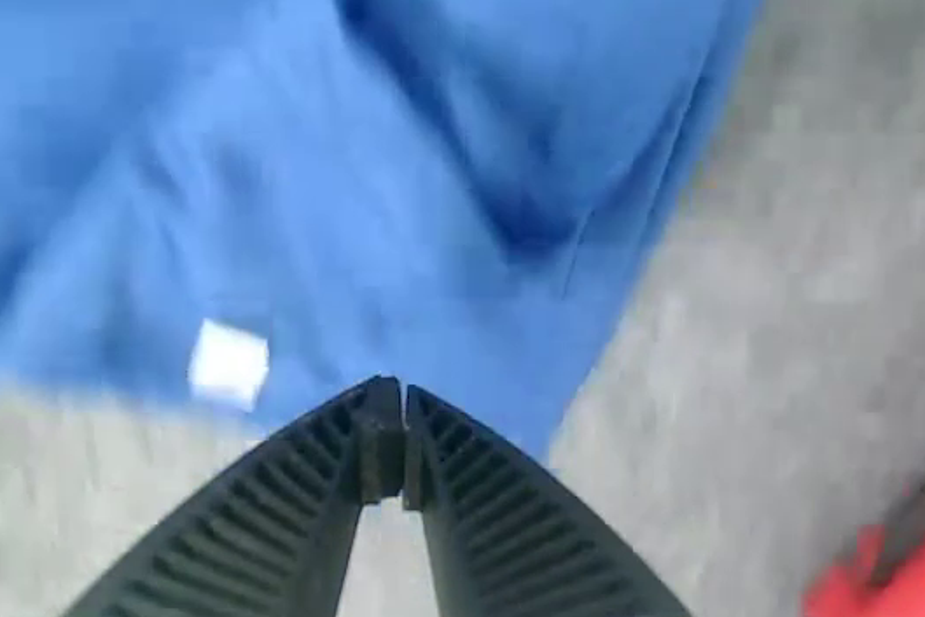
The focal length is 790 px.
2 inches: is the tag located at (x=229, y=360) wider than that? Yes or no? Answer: no
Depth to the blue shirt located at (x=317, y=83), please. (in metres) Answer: The camera is 0.157 metres from the blue shirt located at (x=317, y=83).
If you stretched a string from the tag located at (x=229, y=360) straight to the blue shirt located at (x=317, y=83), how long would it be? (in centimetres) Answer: The distance is about 6.6 centimetres.
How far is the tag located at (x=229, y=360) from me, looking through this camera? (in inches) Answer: Roughly 7.1 inches from the viewpoint.
